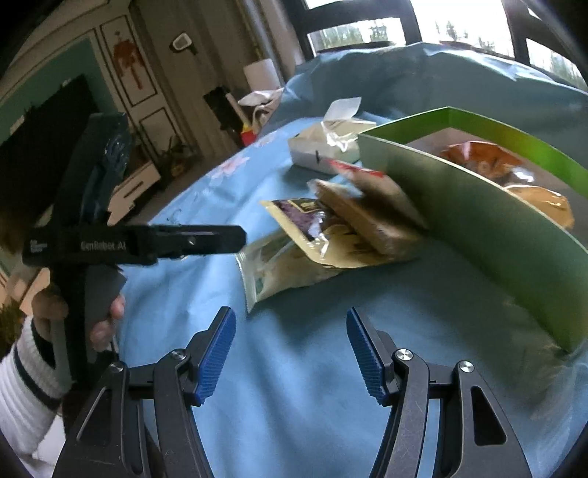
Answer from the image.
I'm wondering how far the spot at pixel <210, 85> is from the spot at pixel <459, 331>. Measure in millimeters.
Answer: 1930 millimeters.
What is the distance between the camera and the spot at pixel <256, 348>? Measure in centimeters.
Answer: 14.4 centimeters.
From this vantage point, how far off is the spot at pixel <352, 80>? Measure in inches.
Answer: 18.3 inches.
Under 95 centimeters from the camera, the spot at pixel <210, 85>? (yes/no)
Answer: No.
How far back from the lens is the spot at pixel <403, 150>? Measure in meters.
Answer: 0.153 meters.
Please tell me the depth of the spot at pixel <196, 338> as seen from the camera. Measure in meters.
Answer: 0.086 meters.
